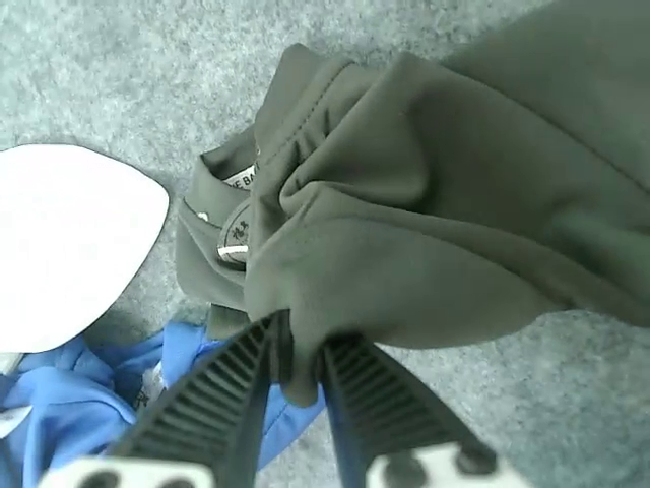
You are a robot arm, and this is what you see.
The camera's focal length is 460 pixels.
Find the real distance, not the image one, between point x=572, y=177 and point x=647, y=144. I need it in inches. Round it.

about 1 in

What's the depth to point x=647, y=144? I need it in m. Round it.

about 0.17 m

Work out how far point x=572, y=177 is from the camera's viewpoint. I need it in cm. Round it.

about 17 cm

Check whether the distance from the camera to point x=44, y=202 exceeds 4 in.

yep

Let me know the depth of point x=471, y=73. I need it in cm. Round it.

about 17 cm

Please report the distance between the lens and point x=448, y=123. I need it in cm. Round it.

about 17 cm

